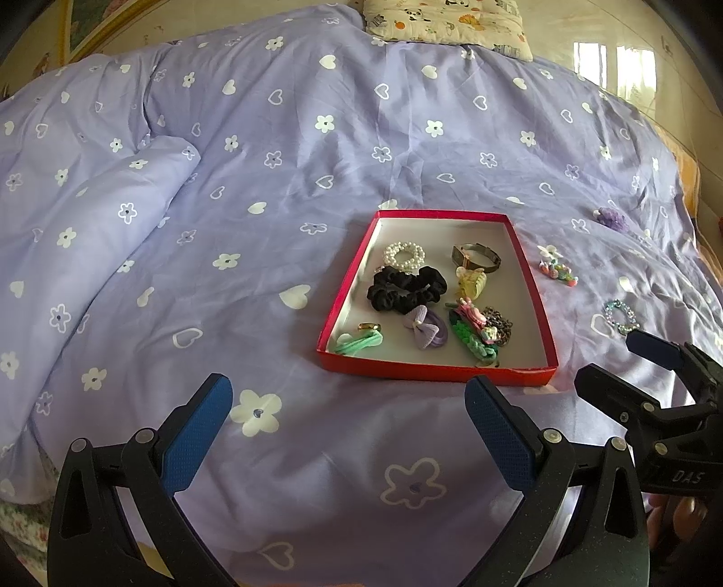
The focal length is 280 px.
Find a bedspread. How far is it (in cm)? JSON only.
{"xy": [192, 192], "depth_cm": 54.9}
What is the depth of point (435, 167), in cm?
51.5
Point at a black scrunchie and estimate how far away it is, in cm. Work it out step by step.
Pixel: (425, 288)
Endpoints: (368, 289), (446, 290)
Span in the image = √((446 − 368)² + (290 − 289)²) = 78 px
Physical span ≈ 8.4 cm
Depth = focal length × physical span / span in the image = 280 × 8.4 / 78 = 30.2 cm
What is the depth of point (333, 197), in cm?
49.1
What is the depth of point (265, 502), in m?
0.15
